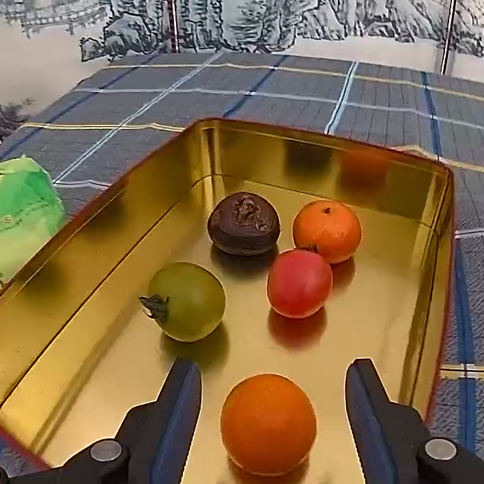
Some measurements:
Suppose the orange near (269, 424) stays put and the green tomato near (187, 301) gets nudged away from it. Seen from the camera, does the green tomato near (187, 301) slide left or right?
left
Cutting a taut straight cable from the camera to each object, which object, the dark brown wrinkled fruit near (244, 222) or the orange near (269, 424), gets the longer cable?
the dark brown wrinkled fruit
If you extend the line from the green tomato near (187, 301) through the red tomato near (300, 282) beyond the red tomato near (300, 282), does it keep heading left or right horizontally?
right
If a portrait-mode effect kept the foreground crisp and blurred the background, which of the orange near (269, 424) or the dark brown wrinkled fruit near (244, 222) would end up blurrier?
the dark brown wrinkled fruit
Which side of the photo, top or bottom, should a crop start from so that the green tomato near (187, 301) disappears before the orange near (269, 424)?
top
